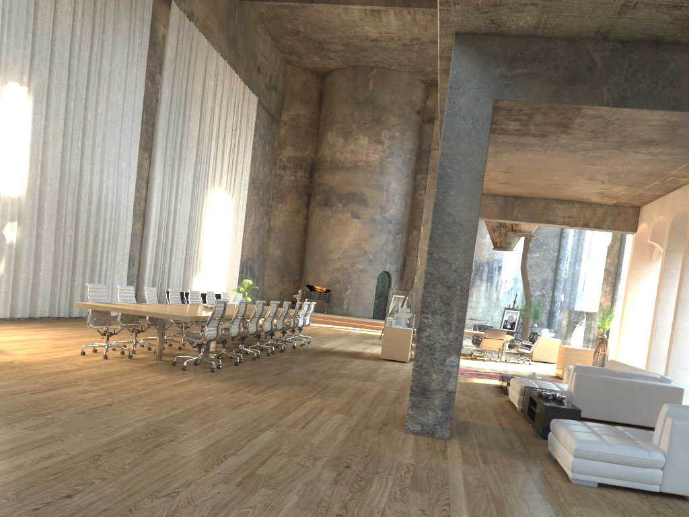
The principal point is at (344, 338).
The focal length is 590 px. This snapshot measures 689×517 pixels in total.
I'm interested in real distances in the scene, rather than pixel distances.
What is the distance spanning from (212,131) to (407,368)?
12395mm

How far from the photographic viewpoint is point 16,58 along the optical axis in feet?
35.5

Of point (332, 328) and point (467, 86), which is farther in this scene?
point (332, 328)

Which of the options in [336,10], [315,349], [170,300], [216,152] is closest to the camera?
[170,300]

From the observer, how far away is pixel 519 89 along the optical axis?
551 cm

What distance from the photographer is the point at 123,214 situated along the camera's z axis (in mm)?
15007

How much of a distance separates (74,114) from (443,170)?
1020 centimetres

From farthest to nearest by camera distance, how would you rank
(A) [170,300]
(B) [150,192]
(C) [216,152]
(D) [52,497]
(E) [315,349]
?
(C) [216,152] > (B) [150,192] > (E) [315,349] > (A) [170,300] > (D) [52,497]

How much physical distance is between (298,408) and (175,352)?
4216 millimetres

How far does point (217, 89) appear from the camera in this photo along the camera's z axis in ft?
64.5

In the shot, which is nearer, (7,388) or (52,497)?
(52,497)

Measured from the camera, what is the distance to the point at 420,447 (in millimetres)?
5301

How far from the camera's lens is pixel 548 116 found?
5.83 m

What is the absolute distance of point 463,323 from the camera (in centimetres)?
571

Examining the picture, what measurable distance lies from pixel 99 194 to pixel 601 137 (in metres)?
11.4

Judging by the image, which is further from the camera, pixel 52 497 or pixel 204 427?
pixel 204 427

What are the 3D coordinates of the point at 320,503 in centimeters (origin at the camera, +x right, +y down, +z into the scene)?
(-15, 101, 361)

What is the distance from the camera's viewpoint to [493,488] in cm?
434

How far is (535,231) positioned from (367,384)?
12439mm

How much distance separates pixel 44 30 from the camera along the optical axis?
11448 mm

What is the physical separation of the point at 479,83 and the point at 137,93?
12010mm

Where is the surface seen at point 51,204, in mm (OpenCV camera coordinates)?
(-6088, -2787, 12286)

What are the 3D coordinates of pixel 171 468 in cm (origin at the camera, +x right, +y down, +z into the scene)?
(-115, 87, 393)
